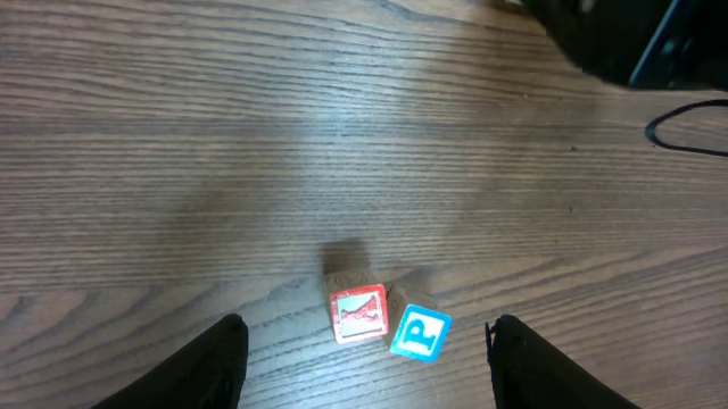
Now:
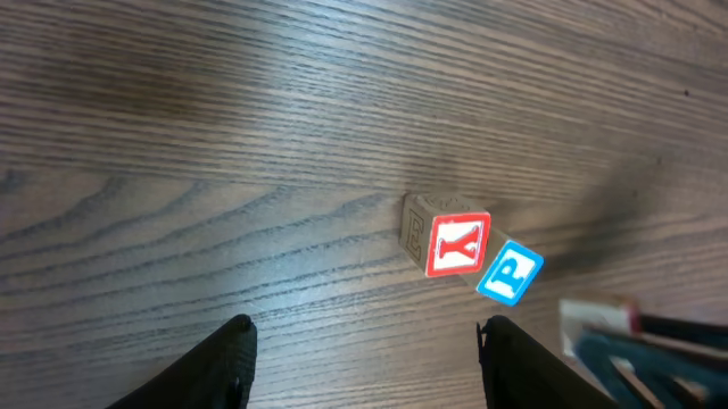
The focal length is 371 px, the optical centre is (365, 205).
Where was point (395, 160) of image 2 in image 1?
[308, 249]
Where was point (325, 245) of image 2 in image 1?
[263, 325]
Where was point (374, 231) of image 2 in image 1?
[304, 308]
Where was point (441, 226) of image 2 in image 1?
[340, 300]
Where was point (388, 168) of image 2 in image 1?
[303, 256]
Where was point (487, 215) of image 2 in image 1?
[380, 286]
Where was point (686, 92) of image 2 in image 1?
[574, 149]
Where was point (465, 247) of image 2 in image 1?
[368, 314]
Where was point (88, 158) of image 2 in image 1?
[73, 281]
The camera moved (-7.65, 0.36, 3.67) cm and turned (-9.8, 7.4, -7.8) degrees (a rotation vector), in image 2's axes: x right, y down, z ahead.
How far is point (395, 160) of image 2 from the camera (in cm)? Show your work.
Match in image 1: (308, 249)
Lens distortion: small
Corrected for the turn = (308, 249) rotated by (9.8, -7.4, 7.8) degrees = (257, 174)
Shift in x = 257 - 395 = -138 px
Pixels from centre = 257 - 365 = -108 px
Depth = (focal length · move right - pixels from centre · move ahead) / shift = (371 · (-7.65) - (-108) · 3.67) / (-138) = (-2838.15 - (-396.36)) / (-138) = -2441.79 / (-138) = 17.7 cm
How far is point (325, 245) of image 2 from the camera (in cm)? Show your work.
Match in image 1: (263, 325)
Lens distortion: small
Corrected for the turn = (263, 325) rotated by (9.8, -7.4, 7.8) degrees = (203, 244)
Shift in x = 203 - 325 = -122 px
Pixels from centre = 203 - 365 = -162 px
Depth = (focal length · move right - pixels from centre · move ahead) / shift = (371 · (-7.65) - (-162) · 3.67) / (-122) = (-2838.15 - (-594.54)) / (-122) = -2243.61 / (-122) = 18.4 cm
